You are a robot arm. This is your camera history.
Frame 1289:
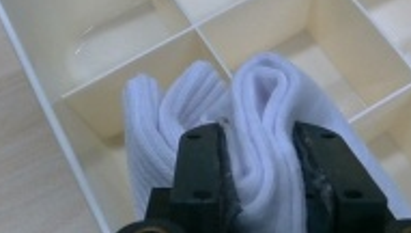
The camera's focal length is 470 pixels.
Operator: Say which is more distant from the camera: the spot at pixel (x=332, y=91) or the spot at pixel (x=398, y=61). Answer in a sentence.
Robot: The spot at pixel (x=332, y=91) is farther.
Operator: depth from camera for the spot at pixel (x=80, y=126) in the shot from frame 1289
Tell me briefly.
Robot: 17.7 cm, roughly.
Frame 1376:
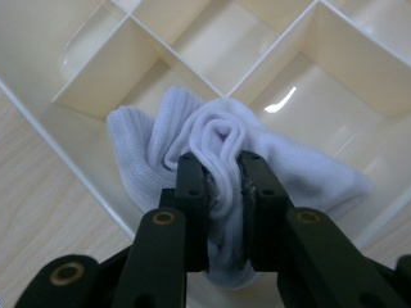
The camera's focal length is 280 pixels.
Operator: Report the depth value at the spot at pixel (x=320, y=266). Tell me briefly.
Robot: 5.5 cm from the camera.
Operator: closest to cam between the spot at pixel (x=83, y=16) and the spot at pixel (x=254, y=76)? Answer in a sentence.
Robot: The spot at pixel (x=254, y=76) is in front.
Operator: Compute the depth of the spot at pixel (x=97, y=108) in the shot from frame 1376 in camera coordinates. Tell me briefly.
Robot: Somewhere near 16.9 cm.
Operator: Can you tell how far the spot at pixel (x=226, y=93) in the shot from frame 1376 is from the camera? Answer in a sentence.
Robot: The spot at pixel (x=226, y=93) in the shot from frame 1376 sits about 17.0 cm away.
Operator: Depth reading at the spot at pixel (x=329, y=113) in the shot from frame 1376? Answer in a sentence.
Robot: It's about 15.9 cm away.
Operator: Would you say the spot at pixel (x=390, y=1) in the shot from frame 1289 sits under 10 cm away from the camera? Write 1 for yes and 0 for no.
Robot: 0
